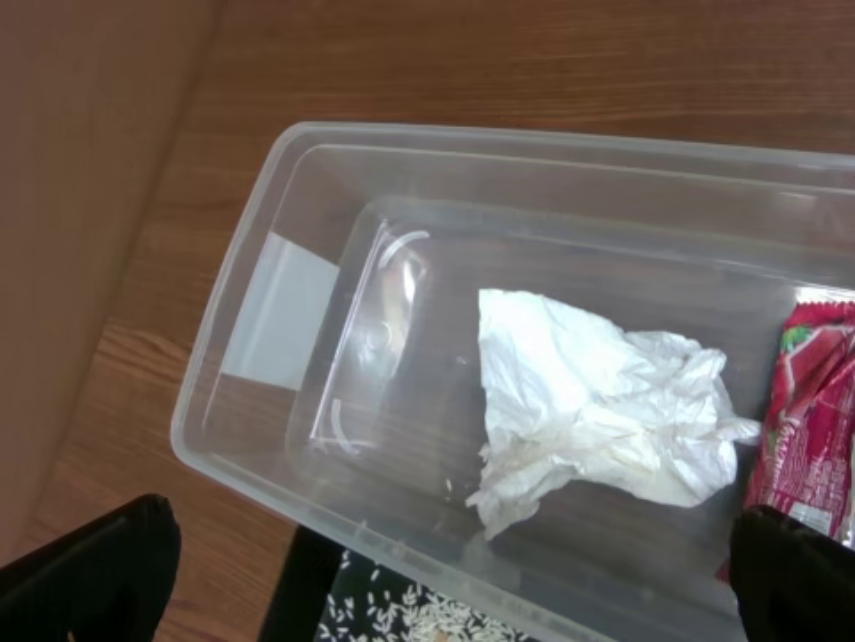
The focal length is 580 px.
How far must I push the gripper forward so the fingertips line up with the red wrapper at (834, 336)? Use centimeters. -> 15.5 cm
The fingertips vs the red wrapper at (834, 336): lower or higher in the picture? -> lower
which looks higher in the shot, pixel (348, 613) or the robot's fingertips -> the robot's fingertips
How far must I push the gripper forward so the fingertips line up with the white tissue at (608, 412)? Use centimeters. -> 15.4 cm
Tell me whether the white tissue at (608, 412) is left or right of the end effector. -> right
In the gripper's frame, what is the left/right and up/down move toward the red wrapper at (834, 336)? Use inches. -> right by 6.6 in; down by 1.8 in
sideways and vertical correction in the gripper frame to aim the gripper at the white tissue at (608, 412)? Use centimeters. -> right by 7.1 cm; down by 8.5 cm
